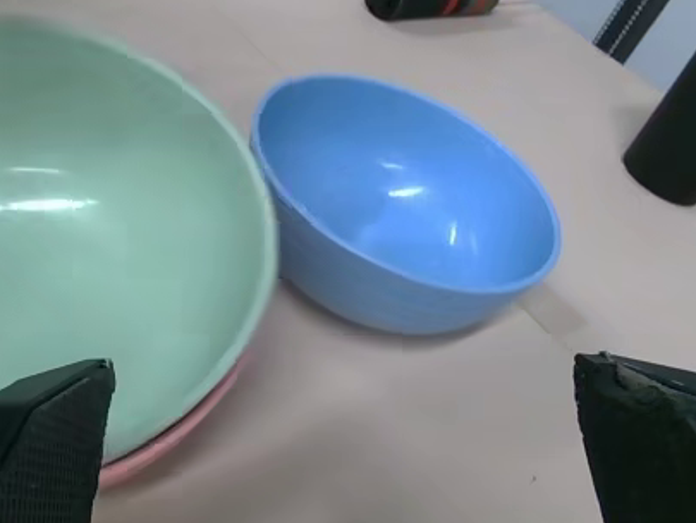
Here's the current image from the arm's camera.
Input: how far away is the pink bowl located at column 174, row 434 from the camera in this shot
In millimetres, please.
Output: Approximately 164 mm
Input: Say how much deeper the surface at column 348, row 11 sits than the surface at column 392, row 344. In millimetres, please.
Output: Approximately 227 mm
Input: What is the Euclidean distance between the pink bowl located at column 174, row 434 and the surface at column 348, row 11, in millimetres?
Output: Approximately 407 mm
Input: Between the surface at column 201, row 114 and the surface at column 636, row 372, what's closest to the camera?
Output: The surface at column 636, row 372
Input: How far away from the viewer does the surface at column 67, row 255 sit, in millimetres?
Output: Approximately 225 mm
Input: Give an estimate of the distance between the surface at column 201, row 114 and the surface at column 86, row 489. In millimetres, please.
Output: Approximately 158 mm
